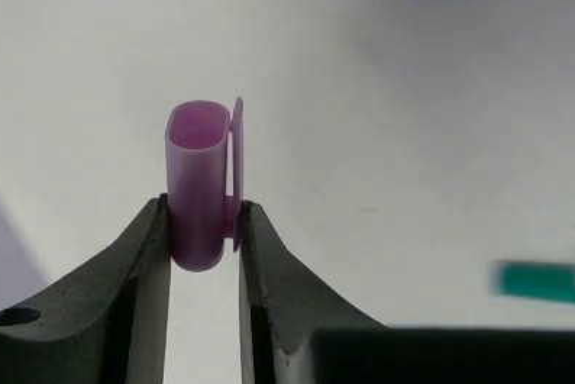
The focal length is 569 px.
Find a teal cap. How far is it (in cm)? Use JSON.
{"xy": [542, 281], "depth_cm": 20.6}
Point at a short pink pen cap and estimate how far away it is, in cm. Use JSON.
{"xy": [199, 178], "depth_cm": 12.8}
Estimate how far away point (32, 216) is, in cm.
48.4
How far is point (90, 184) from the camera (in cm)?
40.2
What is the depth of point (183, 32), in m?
0.292
